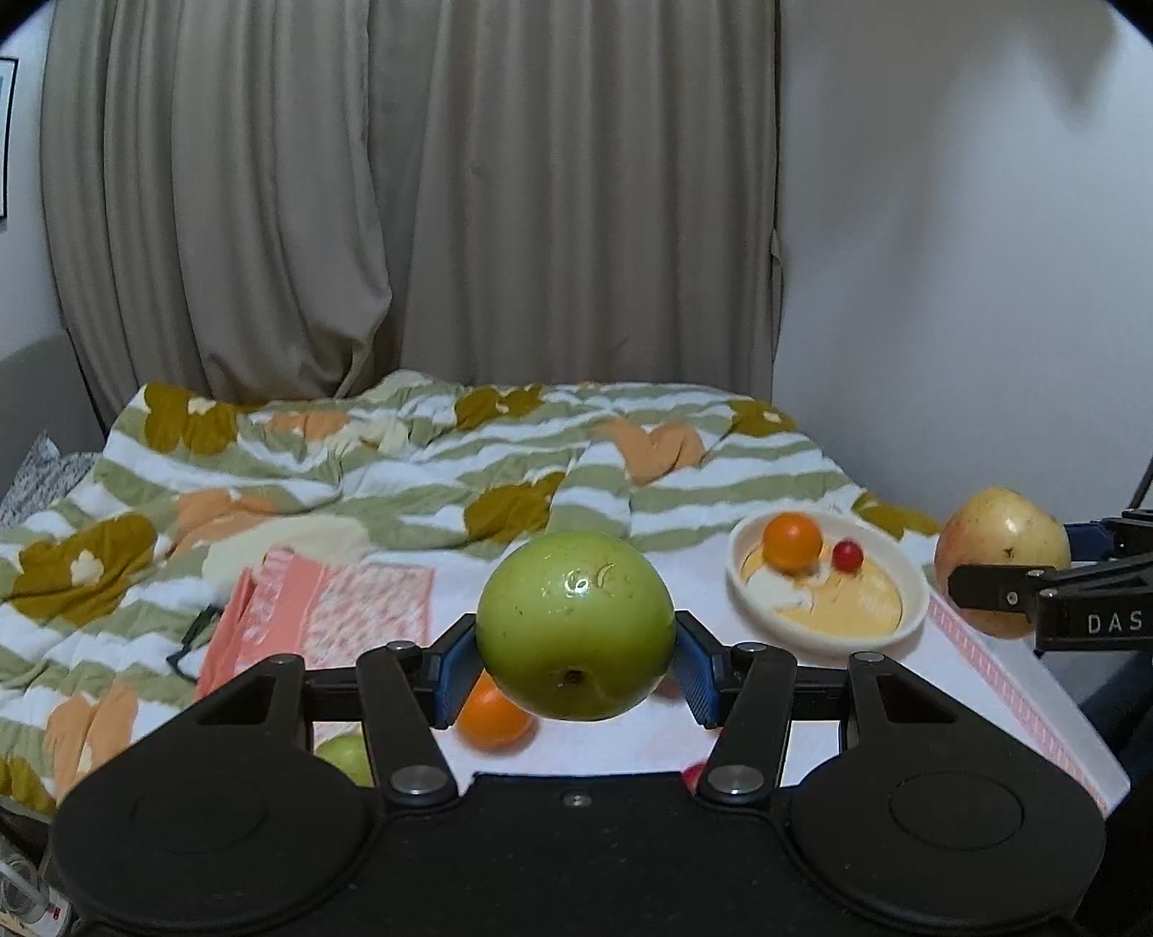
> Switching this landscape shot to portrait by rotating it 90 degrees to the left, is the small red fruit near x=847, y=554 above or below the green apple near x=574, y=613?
above
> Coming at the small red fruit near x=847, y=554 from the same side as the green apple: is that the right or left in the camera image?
left
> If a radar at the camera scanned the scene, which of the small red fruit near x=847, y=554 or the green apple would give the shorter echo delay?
the green apple
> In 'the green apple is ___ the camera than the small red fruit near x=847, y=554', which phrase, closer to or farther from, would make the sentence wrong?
farther from
